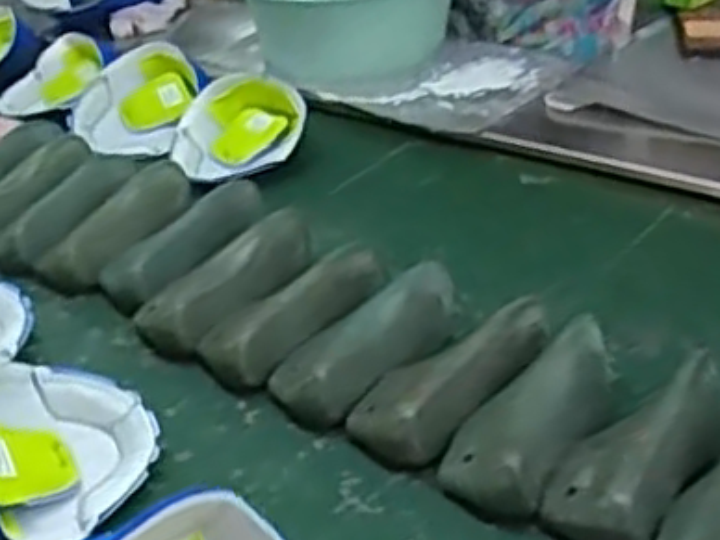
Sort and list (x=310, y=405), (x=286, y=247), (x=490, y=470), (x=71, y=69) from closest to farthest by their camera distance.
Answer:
(x=490, y=470) → (x=310, y=405) → (x=286, y=247) → (x=71, y=69)

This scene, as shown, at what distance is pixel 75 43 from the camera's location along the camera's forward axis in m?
1.508

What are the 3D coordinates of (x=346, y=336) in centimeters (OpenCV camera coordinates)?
(-1.1, 5.3, 89.1)

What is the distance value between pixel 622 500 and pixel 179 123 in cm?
77.8

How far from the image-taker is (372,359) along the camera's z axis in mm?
885

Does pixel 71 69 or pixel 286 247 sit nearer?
pixel 286 247

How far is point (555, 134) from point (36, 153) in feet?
1.935

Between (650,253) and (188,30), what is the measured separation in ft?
3.090

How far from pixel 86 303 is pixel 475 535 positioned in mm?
454

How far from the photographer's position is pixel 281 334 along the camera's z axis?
91.4cm

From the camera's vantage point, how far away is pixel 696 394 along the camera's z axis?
0.776 metres

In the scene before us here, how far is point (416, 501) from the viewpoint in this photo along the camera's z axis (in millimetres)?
793

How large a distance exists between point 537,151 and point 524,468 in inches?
22.75

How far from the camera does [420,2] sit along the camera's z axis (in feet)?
4.538

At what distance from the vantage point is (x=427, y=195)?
1.206 m

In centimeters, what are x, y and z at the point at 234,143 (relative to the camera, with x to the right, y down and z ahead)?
(-14.6, -14.7, 127.9)

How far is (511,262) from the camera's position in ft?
3.528

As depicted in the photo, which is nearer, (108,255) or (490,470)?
(490,470)

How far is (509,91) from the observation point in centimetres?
136.3

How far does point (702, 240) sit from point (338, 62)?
55.2 centimetres

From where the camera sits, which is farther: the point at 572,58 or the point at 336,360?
the point at 572,58

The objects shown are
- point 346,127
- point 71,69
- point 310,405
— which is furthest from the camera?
point 71,69

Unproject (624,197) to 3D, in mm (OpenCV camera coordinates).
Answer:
(274, -76, 1165)
